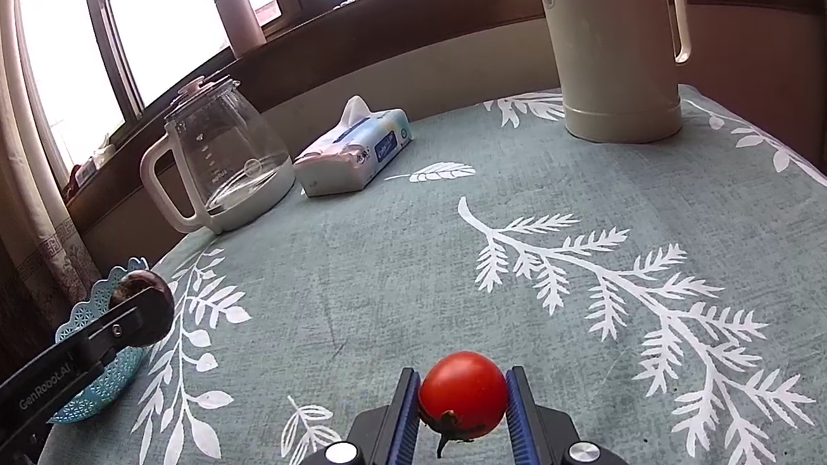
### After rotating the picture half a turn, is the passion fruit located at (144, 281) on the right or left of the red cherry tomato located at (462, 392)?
right

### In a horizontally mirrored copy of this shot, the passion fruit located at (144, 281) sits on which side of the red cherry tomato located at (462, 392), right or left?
right

